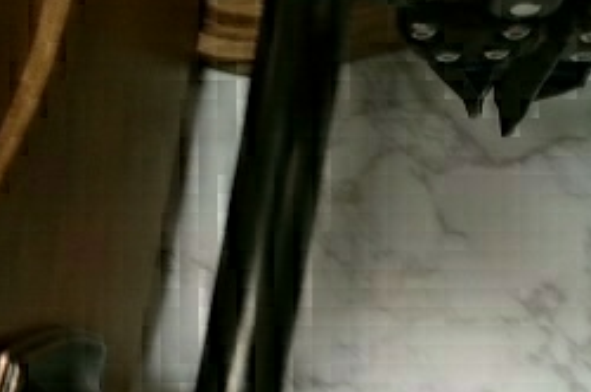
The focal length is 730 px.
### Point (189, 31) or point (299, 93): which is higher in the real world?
point (299, 93)

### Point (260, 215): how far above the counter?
0.084 m

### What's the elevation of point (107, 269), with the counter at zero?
0.052 m

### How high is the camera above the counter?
0.251 m

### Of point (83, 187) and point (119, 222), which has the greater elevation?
point (83, 187)

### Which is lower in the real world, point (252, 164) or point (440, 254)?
point (440, 254)

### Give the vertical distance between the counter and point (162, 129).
0.032 m

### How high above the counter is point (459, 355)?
0.000 m

